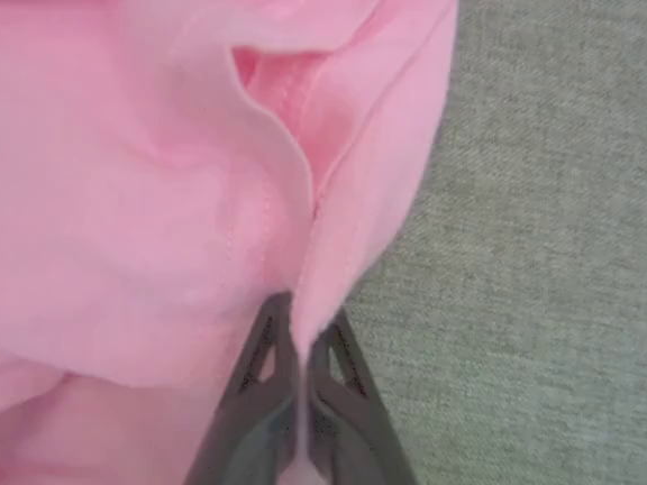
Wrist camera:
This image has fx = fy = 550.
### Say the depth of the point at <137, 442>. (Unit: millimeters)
approximately 105 mm

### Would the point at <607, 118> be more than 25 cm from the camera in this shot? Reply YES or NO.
NO

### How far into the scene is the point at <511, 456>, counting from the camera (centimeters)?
approximately 11 cm

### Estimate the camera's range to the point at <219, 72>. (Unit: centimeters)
approximately 10 cm

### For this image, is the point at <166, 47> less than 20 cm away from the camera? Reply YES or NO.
YES

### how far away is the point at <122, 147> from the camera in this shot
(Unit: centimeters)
approximately 11 cm

